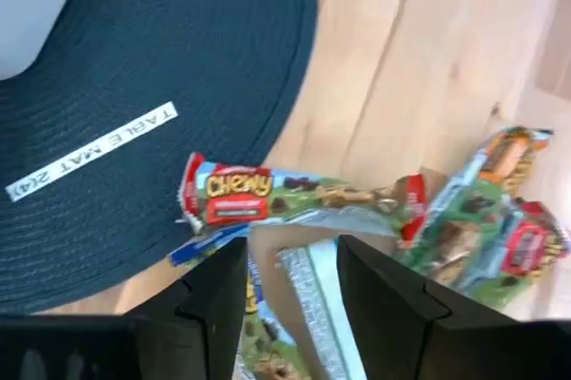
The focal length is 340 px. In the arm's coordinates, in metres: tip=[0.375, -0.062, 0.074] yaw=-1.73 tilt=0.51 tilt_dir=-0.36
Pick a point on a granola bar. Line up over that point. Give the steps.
Granola bar: at (292, 198)
Where the gripper would land: (265, 249)
Gap right in the image ≈ 0.009 m
Gap up in the image ≈ 0.024 m
Image right, in the arm's axes = (cos(yaw), sin(yaw)) = (cos(-1.73), sin(-1.73)) = (-0.159, -0.987)
Image up, in the arm's axes = (-sin(yaw), cos(yaw)) = (0.987, -0.159)
Move = gap right * image right + gap up * image up = 0.009 * (-0.159, -0.987) + 0.024 * (0.987, -0.159) = (0.022, -0.013) m
Goal = tip + move = (0.375, -0.062) + (0.022, -0.013) = (0.397, -0.075) m
Distance to move = sqrt(0.022^2 + (-0.013)^2) = 0.026 m
Lined up before moving (within 0.02 m)? 0.026 >= 0.02, so no
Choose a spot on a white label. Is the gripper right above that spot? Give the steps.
White label: at (92, 151)
Where the gripper would land: (265, 249)
Gap right in the image ≈ -0.094 m
Gap up in the image ≈ 0.052 m
Image right, in the arm's axes = (cos(yaw), sin(yaw)) = (cos(-1.73), sin(-1.73)) = (-0.159, -0.987)
Image up, in the arm's axes = (-sin(yaw), cos(yaw)) = (0.987, -0.159)
Move = gap right * image right + gap up * image up = -0.094 * (-0.159, -0.987) + 0.052 * (0.987, -0.159) = (0.066, 0.085) m
Goal = tip + move = (0.375, -0.062) + (0.066, 0.085) = (0.441, 0.023) m
Distance to move = sqrt(0.066^2 + 0.085^2) = 0.108 m
Lined up (within 0.02 m)? 0.108 >= 0.02, so no
